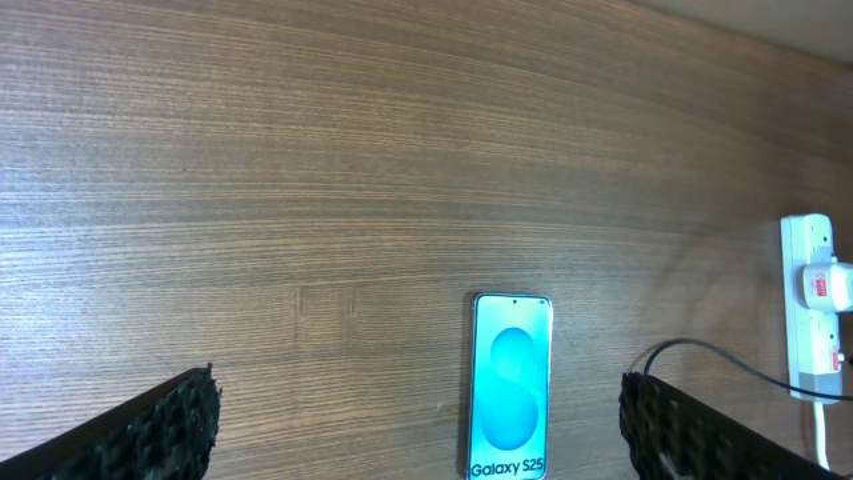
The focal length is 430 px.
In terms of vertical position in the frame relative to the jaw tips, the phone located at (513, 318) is further up.
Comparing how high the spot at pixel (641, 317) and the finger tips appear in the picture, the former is higher.
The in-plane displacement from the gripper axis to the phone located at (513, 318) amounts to 69 mm to the right and 135 mm down.
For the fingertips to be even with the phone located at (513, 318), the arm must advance 212 mm.
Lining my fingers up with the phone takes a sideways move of 69 mm to the right.
